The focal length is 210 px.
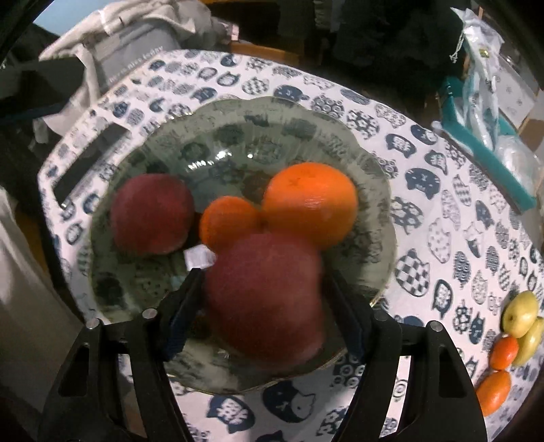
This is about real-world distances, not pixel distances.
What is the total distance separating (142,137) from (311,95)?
23.9cm

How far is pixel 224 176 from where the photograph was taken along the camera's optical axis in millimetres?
212

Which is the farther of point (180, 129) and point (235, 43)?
point (235, 43)

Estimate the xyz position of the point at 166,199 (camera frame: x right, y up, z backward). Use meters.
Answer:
(-0.069, 0.015, -0.139)

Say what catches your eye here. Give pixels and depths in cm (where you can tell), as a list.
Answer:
- glass bowl [238, 102]
- large orange [309, 204]: 12.3 cm
- held apple [265, 299]

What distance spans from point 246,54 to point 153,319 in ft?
2.984

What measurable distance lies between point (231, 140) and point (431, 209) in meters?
0.223

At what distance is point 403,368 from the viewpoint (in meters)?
0.109

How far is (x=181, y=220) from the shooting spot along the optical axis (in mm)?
146

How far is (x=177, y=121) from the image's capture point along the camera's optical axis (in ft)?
0.632

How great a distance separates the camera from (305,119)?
208 mm

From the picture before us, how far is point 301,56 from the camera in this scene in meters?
0.537

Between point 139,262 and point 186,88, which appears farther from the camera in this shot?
point 186,88

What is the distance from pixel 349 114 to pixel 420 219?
5.63 inches

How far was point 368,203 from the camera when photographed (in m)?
0.162

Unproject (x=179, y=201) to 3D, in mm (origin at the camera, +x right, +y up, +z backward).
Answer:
(-61, 13, -145)

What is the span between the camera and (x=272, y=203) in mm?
133

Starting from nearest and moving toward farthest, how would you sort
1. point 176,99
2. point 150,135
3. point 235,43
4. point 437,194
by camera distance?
point 437,194
point 150,135
point 176,99
point 235,43
